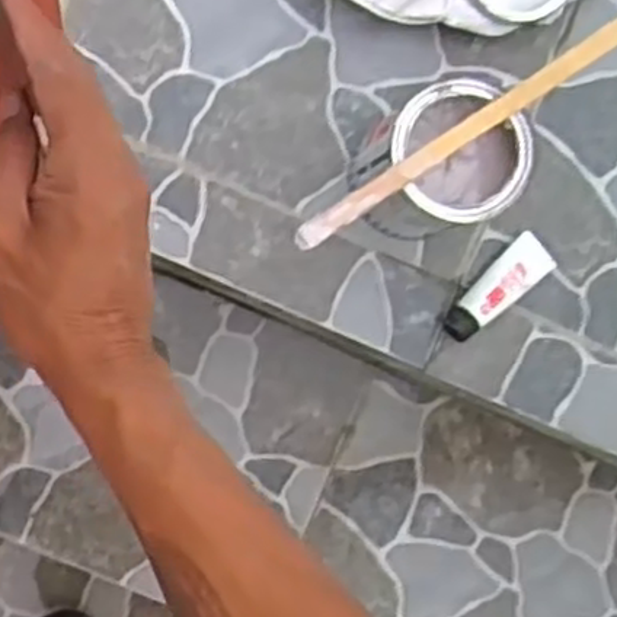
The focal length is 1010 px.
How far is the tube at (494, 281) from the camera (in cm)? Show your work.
Edge pixels: (446, 333), (544, 246)
Actual size ≈ 10.8 cm
Apparent size = √((544 - 446)² + (333 - 246)²) = 131 px
Depth = focal length · actual size / apparent size = 1010 · 10.8 / 131 = 83.3 cm
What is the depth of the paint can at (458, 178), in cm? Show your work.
Edge pixels: (352, 160), (534, 160)
Actual size ≈ 14.0 cm
Apparent size = 534 - 352 = 182 px
Depth = focal length · actual size / apparent size = 1010 · 14.0 / 182 = 77.7 cm
